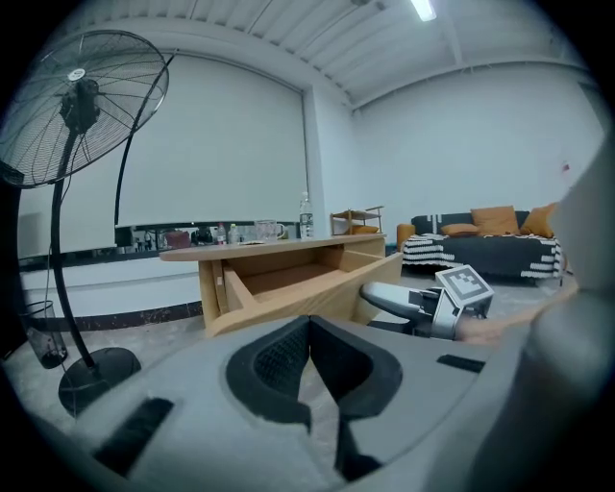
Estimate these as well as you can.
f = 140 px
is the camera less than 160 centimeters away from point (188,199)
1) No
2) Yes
2)
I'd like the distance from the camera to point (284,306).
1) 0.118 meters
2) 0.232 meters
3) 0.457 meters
1)
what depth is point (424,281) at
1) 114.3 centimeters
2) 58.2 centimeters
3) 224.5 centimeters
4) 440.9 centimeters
1)
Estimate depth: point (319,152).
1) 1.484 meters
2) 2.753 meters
1)
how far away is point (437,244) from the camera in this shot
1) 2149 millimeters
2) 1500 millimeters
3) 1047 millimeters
3)
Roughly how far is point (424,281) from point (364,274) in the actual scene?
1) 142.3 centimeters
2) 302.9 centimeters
1)
